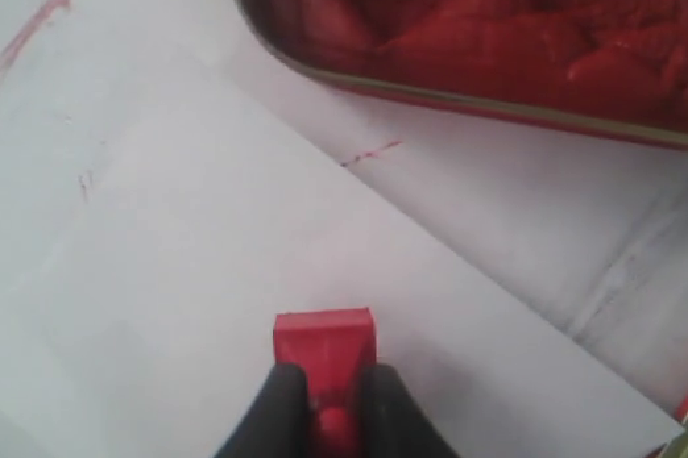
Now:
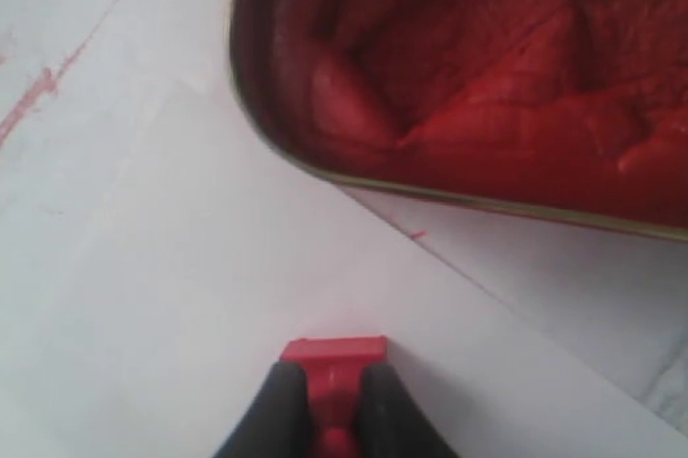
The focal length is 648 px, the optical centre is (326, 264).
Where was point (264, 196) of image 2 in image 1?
[288, 179]
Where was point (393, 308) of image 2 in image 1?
[381, 263]
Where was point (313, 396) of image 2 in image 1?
moved
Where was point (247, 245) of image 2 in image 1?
[274, 215]
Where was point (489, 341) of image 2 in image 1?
[452, 288]
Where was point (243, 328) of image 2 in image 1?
[269, 277]
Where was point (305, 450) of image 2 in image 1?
on the gripper
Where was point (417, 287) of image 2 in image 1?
[399, 247]
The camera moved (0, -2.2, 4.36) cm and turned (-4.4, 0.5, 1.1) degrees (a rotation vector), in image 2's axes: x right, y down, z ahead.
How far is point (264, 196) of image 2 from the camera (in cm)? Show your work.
Same point in image 1: (288, 179)
Lens distortion: small
Corrected for the turn = (288, 179) rotated by (4.4, -0.5, -1.1) degrees = (280, 129)
Shift in y = 129 − 196 = -67 px
Pixels from centre = 129 − 264 = -135 px
Depth = (focal length × move down − pixels from centre × move ahead) / shift = (648 × (-2.2) − (-135) × 4.36) / (-67) = (-1425.6 − (-588.6)) / (-67) = -837 / (-67) = 12.5 cm
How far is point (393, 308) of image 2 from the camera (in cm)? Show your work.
Same point in image 1: (381, 263)
Lens distortion: small
Corrected for the turn = (381, 263) rotated by (4.4, -0.5, -1.1) degrees = (375, 212)
Shift in y = 212 − 308 = -96 px
Pixels from centre = 212 − 264 = -52 px
Depth = (focal length × move down − pixels from centre × move ahead) / shift = (648 × (-2.2) − (-52) × 4.36) / (-96) = (-1425.6 − (-226.72)) / (-96) = -1198.88 / (-96) = 12.5 cm
